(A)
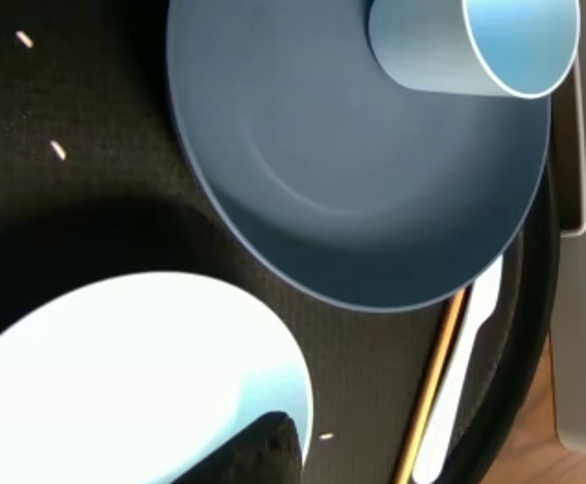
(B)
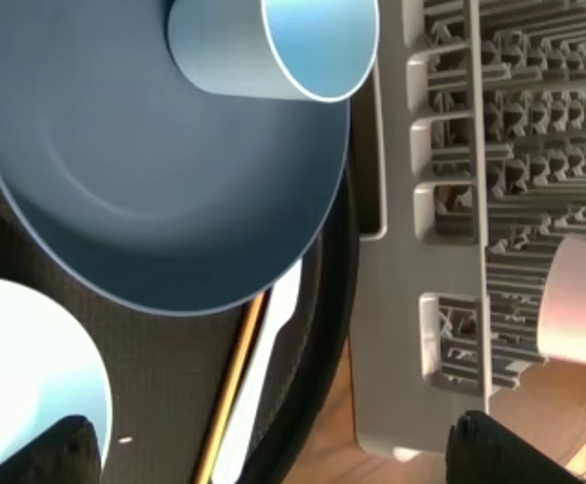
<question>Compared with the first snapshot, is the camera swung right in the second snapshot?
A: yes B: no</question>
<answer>A</answer>
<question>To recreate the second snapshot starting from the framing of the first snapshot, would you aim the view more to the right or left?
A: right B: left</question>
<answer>A</answer>
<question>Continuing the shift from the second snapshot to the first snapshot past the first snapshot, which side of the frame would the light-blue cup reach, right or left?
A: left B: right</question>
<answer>B</answer>
